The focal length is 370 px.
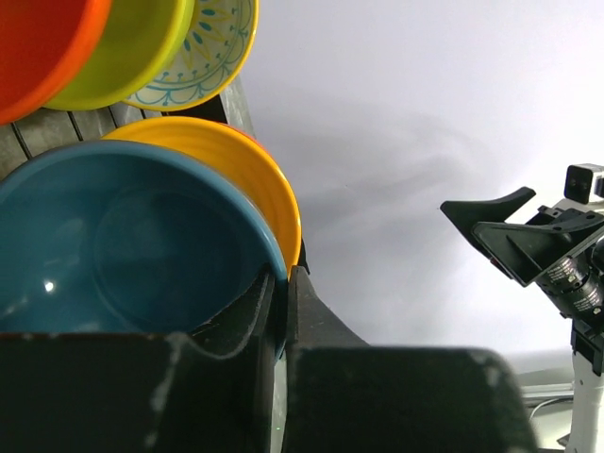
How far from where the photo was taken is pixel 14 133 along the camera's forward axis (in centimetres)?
18.4

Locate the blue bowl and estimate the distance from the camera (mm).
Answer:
[113, 236], 156 mm

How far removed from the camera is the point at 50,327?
0.471ft

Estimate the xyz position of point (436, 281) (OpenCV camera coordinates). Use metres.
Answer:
(0.280, 0.109, 0.759)

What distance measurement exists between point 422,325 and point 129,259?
0.759 metres

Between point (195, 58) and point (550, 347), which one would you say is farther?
point (550, 347)

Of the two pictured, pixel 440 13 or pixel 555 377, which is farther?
pixel 555 377

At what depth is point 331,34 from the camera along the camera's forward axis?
23.17 inches

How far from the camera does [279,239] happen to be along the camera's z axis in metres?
0.209

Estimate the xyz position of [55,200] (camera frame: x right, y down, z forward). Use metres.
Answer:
(-0.090, -0.010, 0.134)

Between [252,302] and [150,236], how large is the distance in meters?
0.080

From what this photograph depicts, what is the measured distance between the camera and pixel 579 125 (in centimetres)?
60.9

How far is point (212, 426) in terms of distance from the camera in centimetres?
5.0

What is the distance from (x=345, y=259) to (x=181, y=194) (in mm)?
624

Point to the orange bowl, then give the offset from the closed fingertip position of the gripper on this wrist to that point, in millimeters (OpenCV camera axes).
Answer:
(255, 179), offset (-18, -44, 48)

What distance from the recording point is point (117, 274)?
161mm

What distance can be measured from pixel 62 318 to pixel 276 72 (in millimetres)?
561

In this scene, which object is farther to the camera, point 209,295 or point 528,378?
point 528,378

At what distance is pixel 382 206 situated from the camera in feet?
2.297
